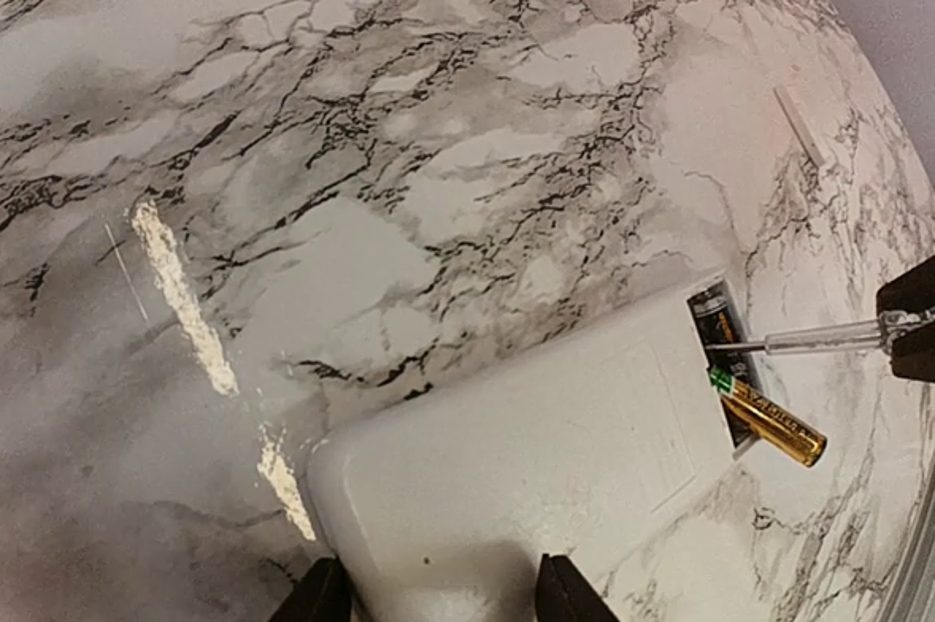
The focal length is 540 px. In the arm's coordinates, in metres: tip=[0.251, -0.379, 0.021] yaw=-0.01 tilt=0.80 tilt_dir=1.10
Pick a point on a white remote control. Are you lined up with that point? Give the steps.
White remote control: pixel (554, 460)
Spot straight below the gripper: (442, 583)
Gap right in the picture ≈ 0.022 m
Gap up in the picture ≈ 0.023 m
Picture right, in the arm's axes = (cos(yaw), sin(yaw)) = (cos(-0.01), sin(-0.01)) = (1.000, -0.010)
Picture up, in the arm's axes = (-sin(yaw), cos(yaw)) = (0.010, 1.000)
Move = gap right × picture right + gap up × picture up = 0.022 × (1.000, -0.010) + 0.023 × (0.010, 1.000) = (0.022, 0.023) m
Target = tip + move = (0.251, -0.379) + (0.022, 0.023) = (0.273, -0.356) m
Distance to move = √(0.022² + 0.023²) = 0.032 m
Lined up (within 0.02 m)? 0.032 ≥ 0.02, so no
